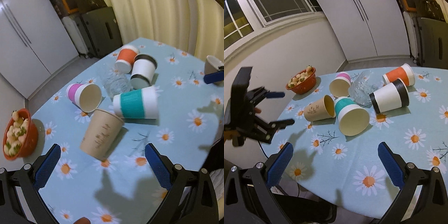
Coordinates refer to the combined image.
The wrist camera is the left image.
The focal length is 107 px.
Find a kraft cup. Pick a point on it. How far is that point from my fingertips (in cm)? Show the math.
Where the fingertips would meet: at (103, 143), depth ≈ 13.1 cm
Kraft cup: at (101, 134), depth ≈ 19.1 cm
Ahead = object depth - fingertip depth = 19.1 - 13.1 = 6.0 cm
Right of the fingertips ≈ -0.3 cm
Down from the fingertips ≈ 0.0 cm
Straight-line distance = √(ahead² + right² + down²) = √(6.0² + (-0.3)² + 0.0²) = 6.0 cm
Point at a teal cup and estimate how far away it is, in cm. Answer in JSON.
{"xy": [136, 105], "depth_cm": 19.9}
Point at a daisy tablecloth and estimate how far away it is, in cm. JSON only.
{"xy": [180, 138], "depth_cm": 18.8}
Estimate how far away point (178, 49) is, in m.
0.337
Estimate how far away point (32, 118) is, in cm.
36.8
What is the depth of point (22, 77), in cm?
103.9
